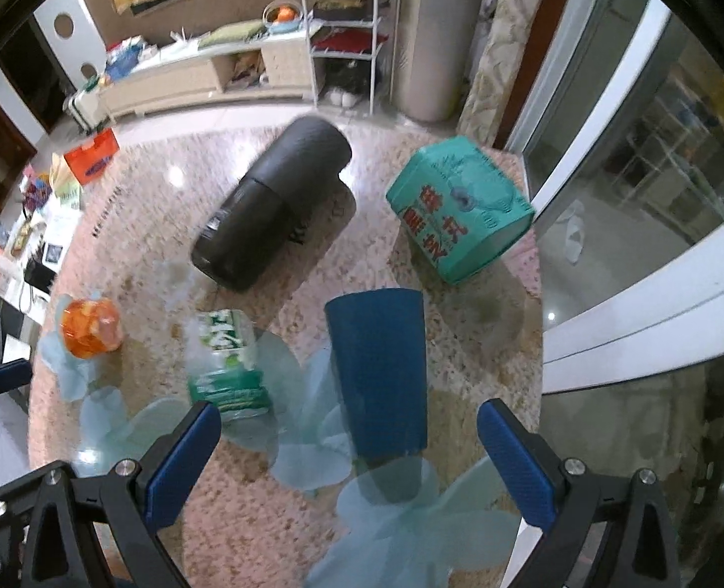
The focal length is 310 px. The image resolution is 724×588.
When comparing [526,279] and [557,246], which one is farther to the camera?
[557,246]

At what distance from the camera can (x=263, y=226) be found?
208 mm

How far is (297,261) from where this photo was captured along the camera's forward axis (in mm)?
271

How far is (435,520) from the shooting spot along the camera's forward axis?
0.194 metres

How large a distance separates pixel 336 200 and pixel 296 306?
4.52 inches

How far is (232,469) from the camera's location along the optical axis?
0.679 ft

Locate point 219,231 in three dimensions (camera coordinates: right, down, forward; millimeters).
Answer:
(-104, -47, 204)

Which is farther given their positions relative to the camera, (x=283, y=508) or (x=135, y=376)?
(x=135, y=376)

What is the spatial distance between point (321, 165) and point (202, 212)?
15.6 centimetres

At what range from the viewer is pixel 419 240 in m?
0.225

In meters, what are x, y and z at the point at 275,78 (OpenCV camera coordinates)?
(-0.455, -1.180, 1.311)

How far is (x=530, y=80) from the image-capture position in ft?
2.924

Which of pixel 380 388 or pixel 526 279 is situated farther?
pixel 526 279

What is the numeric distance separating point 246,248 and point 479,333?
20.0 centimetres

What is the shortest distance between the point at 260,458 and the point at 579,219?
59.70 inches

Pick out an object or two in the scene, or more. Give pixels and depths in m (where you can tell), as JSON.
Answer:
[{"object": "dark blue plastic cup", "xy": [381, 369], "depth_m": 0.185}, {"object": "glass door", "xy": [648, 175]}]

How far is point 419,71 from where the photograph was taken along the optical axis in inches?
43.07

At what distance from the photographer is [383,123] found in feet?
4.463
